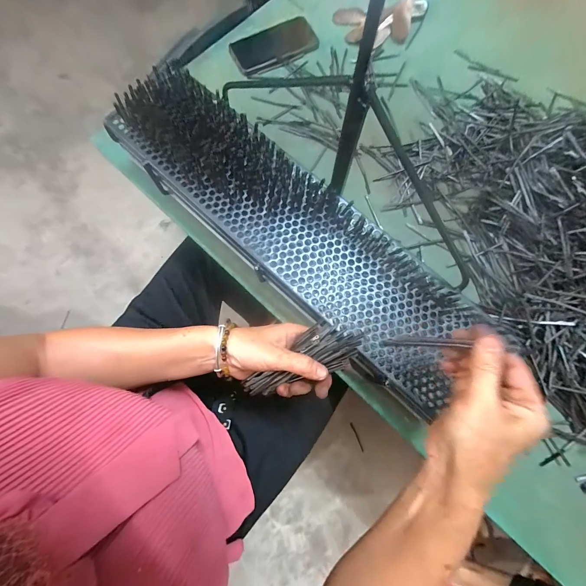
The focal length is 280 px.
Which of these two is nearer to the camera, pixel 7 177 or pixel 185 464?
pixel 185 464

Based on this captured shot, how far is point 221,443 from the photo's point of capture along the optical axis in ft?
1.180

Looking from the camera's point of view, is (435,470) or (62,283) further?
(62,283)

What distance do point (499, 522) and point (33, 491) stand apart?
1.712 feet

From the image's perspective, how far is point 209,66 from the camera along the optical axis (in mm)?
543

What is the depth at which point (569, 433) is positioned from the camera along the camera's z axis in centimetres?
38.6

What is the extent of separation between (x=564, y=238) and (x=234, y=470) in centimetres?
58.0

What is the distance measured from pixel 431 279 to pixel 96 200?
1275 millimetres

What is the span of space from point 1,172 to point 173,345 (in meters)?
1.428

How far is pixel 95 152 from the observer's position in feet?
3.717

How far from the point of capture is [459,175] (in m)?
0.471

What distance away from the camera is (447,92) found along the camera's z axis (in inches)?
20.36

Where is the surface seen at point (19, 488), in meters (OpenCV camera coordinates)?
(-0.171, 0.122, 0.172)

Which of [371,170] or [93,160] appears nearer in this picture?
[371,170]

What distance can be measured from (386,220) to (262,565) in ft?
3.671

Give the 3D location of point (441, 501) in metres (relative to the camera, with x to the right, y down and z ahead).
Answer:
(0.116, 0.162, 0.215)

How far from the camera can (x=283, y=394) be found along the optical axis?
0.953ft

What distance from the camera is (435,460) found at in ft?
0.756

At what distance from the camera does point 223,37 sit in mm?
538

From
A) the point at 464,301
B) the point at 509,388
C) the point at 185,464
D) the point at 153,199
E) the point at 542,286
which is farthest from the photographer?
the point at 153,199

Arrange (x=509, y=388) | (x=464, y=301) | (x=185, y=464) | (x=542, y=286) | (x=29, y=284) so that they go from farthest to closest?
(x=29, y=284), (x=542, y=286), (x=464, y=301), (x=185, y=464), (x=509, y=388)

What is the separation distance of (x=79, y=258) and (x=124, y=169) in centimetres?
79.8

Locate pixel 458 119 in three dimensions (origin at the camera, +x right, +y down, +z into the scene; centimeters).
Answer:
(29.6, -30.9, 49.3)
